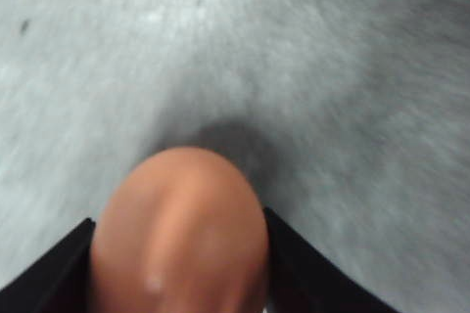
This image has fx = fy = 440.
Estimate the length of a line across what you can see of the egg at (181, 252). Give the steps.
Physical size: about 3.8 cm
Edges: (90, 252), (267, 252)
Size in pixels = 267 - 90 = 177 px
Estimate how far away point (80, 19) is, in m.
0.140
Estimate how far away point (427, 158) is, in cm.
12.3
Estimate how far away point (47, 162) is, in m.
0.141
